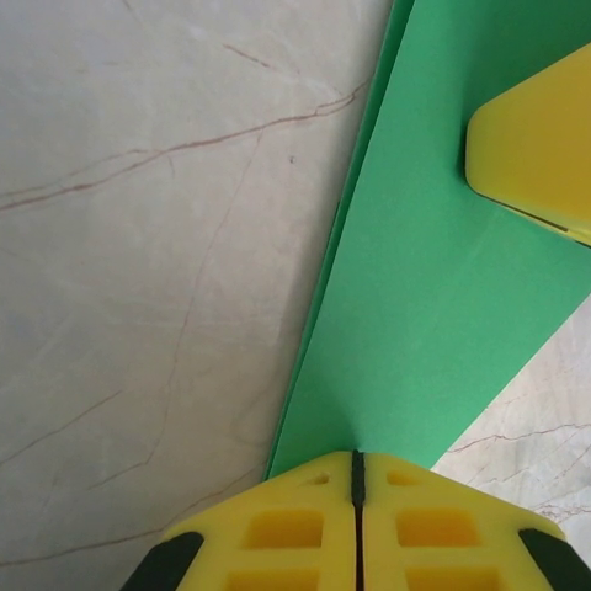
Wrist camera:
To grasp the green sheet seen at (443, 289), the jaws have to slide right.
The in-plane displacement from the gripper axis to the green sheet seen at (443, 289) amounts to 18 mm right and 30 mm up.
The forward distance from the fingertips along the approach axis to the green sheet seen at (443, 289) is 23 mm.
